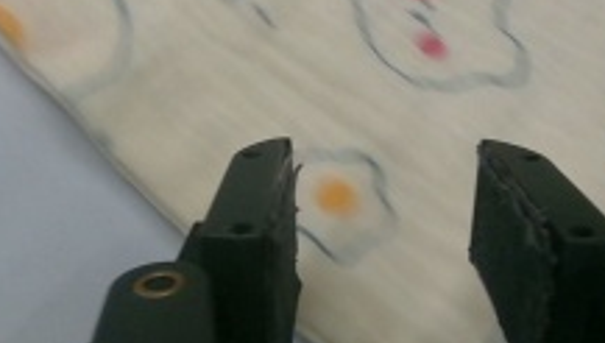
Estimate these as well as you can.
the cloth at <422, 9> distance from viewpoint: 18.1 cm
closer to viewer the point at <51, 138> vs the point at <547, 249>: the point at <547, 249>
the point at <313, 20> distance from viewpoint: 17.4 cm
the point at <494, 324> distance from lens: 13.1 cm
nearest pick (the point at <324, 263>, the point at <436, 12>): the point at <324, 263>
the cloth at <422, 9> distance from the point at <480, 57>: 2.3 cm
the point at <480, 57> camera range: 17.3 cm
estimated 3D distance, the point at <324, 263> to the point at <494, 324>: 4.1 cm
